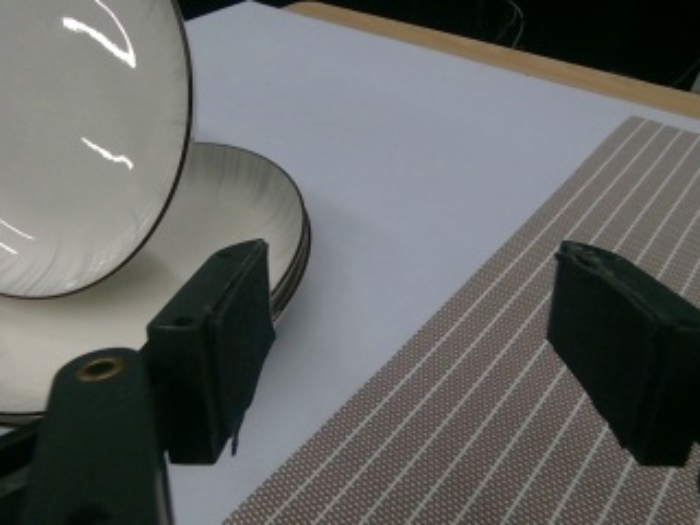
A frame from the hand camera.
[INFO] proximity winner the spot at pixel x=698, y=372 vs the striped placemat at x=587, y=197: the spot at pixel x=698, y=372
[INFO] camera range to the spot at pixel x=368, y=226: 28.6 cm
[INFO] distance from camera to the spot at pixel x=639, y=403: 7.2 cm
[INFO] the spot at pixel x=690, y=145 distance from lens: 32.2 cm
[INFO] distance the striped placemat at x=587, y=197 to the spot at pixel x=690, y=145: 10.7 cm
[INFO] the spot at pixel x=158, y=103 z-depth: 21.7 cm
